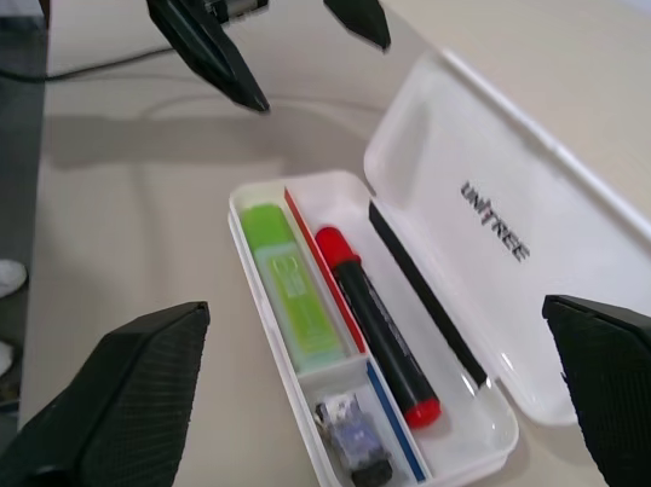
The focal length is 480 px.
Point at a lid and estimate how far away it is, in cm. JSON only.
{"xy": [540, 232], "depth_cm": 21.3}
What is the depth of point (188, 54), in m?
0.24
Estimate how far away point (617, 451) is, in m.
0.07
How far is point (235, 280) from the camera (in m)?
0.27
